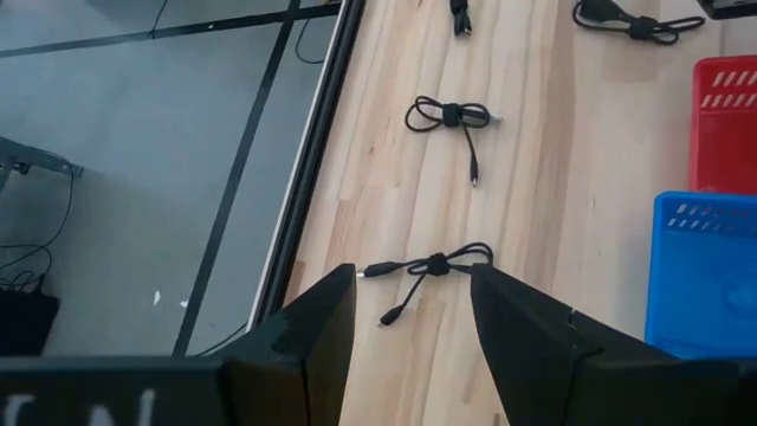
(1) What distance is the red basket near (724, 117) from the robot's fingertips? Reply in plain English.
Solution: Approximately 36 cm.
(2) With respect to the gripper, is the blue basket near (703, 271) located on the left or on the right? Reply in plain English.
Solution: For the blue basket near (703, 271), it's right.
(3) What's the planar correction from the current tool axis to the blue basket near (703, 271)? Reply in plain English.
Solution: The gripper should go 24 cm to the right and 9 cm down.
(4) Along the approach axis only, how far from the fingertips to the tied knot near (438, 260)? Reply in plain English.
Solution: The tied knot near (438, 260) is 24 cm ahead.
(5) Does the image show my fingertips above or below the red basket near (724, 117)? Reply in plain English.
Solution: In the image, the fingertips are below the red basket near (724, 117).
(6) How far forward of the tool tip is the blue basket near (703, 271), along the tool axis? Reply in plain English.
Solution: It's 17 cm.
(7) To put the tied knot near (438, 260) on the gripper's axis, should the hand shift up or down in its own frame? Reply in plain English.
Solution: In the end effector's frame, the vertical direction toward the tied knot near (438, 260) is down.
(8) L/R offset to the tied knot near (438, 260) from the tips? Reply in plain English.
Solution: It comes to 4 cm to the right.
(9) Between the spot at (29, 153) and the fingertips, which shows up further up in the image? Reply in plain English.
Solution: The spot at (29, 153) is further up in the image.
